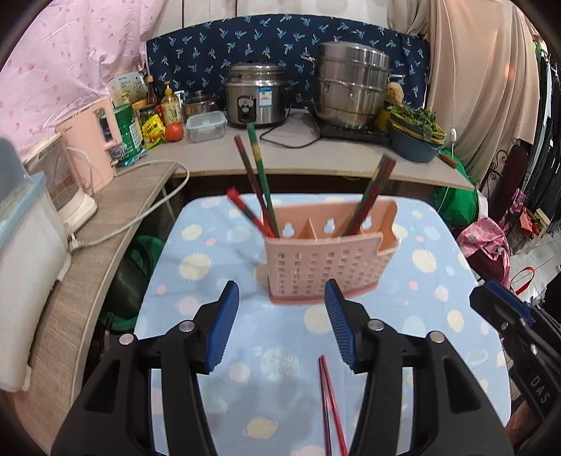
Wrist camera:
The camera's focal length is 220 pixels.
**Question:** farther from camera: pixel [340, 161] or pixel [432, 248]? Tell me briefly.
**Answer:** In this photo, of pixel [340, 161] and pixel [432, 248], the more distant one is pixel [340, 161].

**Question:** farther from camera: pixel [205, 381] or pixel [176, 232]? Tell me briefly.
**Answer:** In this photo, of pixel [205, 381] and pixel [176, 232], the more distant one is pixel [176, 232].

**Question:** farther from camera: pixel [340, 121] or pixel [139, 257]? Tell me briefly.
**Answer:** In this photo, of pixel [340, 121] and pixel [139, 257], the more distant one is pixel [340, 121].

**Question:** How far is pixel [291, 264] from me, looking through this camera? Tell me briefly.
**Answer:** The z-distance from the camera to pixel [291, 264] is 25.3 cm.

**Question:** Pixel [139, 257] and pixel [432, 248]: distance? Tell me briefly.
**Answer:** Measured in 3D, the distance from pixel [139, 257] to pixel [432, 248] is 79.2 cm.

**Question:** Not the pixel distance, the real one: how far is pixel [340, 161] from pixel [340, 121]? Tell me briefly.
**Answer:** Going straight from pixel [340, 161] to pixel [340, 121] covers 20.8 cm.

